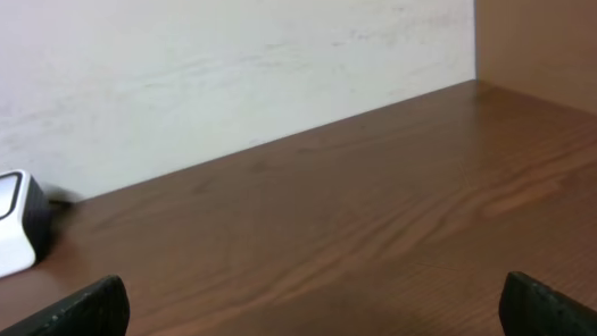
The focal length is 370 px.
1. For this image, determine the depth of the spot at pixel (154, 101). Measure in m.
Roughly 0.545 m.
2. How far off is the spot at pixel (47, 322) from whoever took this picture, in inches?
Close to 2.8 in.
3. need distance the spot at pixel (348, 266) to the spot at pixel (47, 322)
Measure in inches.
Approximately 11.3 in.
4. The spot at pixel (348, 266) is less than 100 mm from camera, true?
No.
